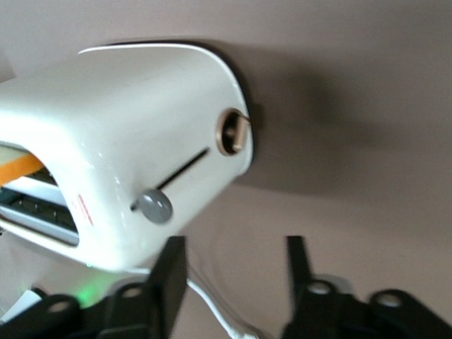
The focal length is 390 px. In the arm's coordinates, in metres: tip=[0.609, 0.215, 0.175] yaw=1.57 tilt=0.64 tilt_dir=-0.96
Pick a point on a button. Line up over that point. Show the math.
Button: at (154, 206)
Spot straight below the gripper: (373, 87)
Offset right in the picture ≈ -0.084 m
Offset up in the picture ≈ -0.039 m
Picture right, in the arm's axes = (cos(yaw), sin(yaw)) = (cos(1.57), sin(1.57)) = (0.001, 1.000)
Picture up, in the arm's axes = (-sin(yaw), cos(yaw)) = (-1.000, 0.001)
Move = offset right × picture right + offset up × picture up = -0.084 × (0.001, 1.000) + (-0.039) × (-1.000, 0.001) = (0.039, -0.084) m
New position = tip + move = (0.609, 0.215) + (0.039, -0.084) = (0.648, 0.131) m
Length of the move = √(0.039² + (-0.084)²) = 0.093 m
Already lined up (within 0.02 m)? 0.093 ≥ 0.02, so no
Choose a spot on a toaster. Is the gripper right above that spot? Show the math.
Toaster: at (127, 163)
Spot straight below the gripper: (373, 87)
Offset right in the picture ≈ -0.108 m
Offset up in the picture ≈ -0.019 m
Picture right, in the arm's axes = (cos(yaw), sin(yaw)) = (cos(1.57), sin(1.57)) = (0.001, 1.000)
Picture up, in the arm's axes = (-sin(yaw), cos(yaw)) = (-1.000, 0.001)
Move = offset right × picture right + offset up × picture up = -0.108 × (0.001, 1.000) + (-0.019) × (-1.000, 0.001) = (0.019, -0.108) m
New position = tip + move = (0.609, 0.215) + (0.019, -0.108) = (0.628, 0.107) m
Length of the move = √(0.019² + (-0.108)²) = 0.110 m
Lined up (within 0.02 m)? 0.110 ≥ 0.02, so no
